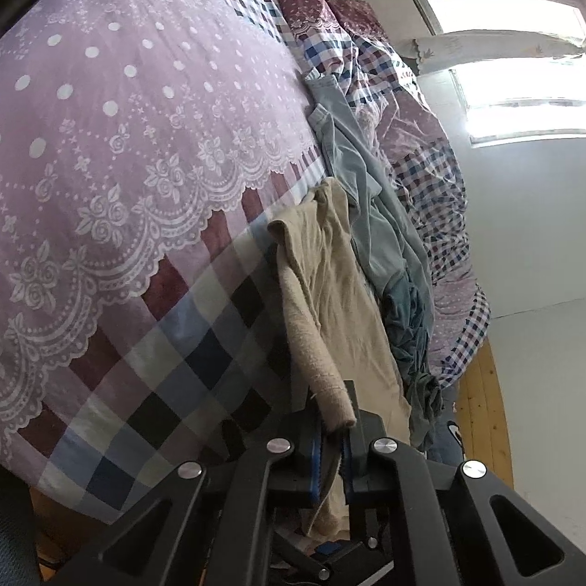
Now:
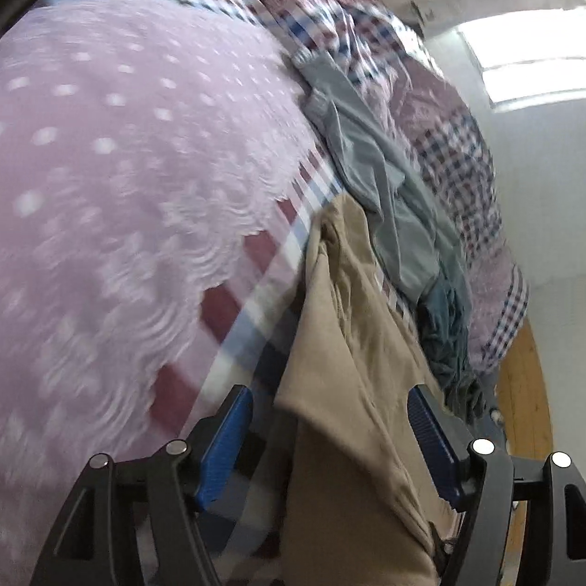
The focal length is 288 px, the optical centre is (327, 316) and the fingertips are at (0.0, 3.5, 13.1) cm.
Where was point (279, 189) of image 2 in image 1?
[280, 164]
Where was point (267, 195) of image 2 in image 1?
[269, 165]
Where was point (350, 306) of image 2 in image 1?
[331, 246]
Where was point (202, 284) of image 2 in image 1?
[213, 206]
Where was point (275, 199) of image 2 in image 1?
[273, 171]
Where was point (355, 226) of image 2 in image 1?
[339, 203]
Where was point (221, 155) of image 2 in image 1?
[240, 126]
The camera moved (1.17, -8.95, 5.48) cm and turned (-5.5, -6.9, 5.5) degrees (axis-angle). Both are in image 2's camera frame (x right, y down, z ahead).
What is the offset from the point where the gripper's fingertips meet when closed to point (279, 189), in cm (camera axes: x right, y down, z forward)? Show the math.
In image 1: (280, 164)
Lens distortion: too large to triangulate
Estimated depth ≈ 18.3 cm
Right of the camera ≈ -3.4 cm
Down from the camera ≈ -8.8 cm
Offset = (right, down, depth) - fingertips = (-3.4, -8.8, 18.3) - (0.0, 3.5, 13.1) = (-3.4, -12.3, 5.2) cm
Between the fingers? no
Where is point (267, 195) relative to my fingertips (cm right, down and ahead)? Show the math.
In image 1: (269, 165)
Lens distortion: too large to triangulate
Estimated depth ≈ 16.9 cm
Right of the camera ≈ -3.8 cm
Down from the camera ≈ -7.7 cm
Offset = (right, down, depth) - fingertips = (-3.8, -7.7, 16.9) - (0.0, 3.5, 13.1) = (-3.8, -11.2, 3.8) cm
Between the fingers? no
